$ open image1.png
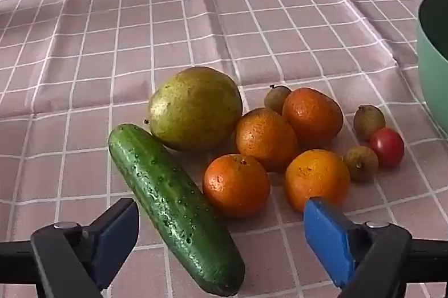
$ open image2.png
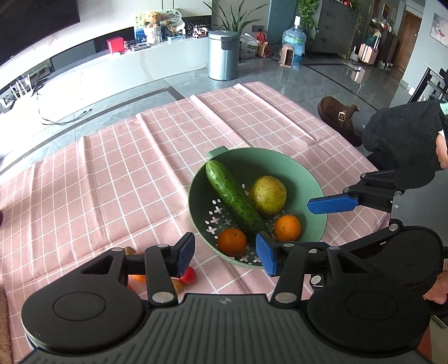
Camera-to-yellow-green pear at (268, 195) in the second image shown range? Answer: 306 mm
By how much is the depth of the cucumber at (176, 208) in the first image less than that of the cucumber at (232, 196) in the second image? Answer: 48 mm
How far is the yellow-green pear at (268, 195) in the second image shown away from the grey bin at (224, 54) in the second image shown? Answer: 1436 mm
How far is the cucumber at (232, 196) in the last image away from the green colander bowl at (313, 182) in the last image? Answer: 128 mm
